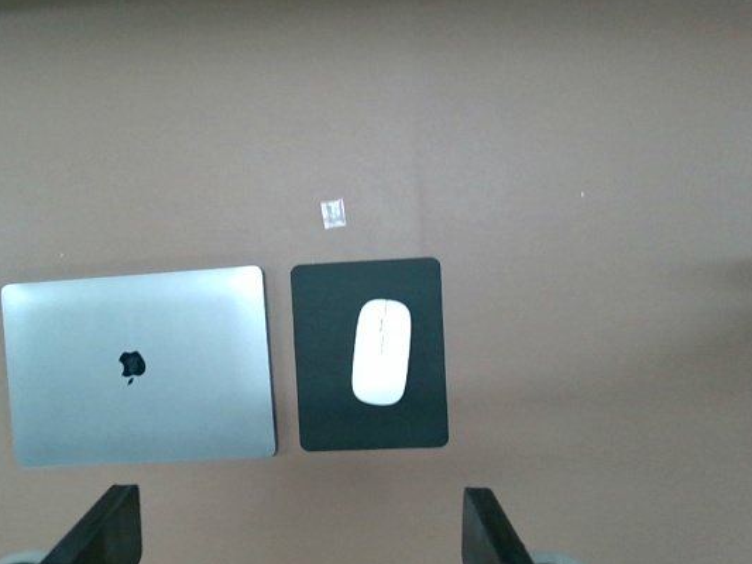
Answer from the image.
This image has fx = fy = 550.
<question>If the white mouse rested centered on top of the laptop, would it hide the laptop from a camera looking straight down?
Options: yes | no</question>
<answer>no</answer>
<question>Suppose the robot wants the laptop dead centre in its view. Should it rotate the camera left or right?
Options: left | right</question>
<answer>left</answer>
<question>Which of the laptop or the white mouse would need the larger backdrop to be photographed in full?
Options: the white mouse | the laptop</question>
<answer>the laptop</answer>
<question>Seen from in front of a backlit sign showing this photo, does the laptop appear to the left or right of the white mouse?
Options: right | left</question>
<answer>left</answer>
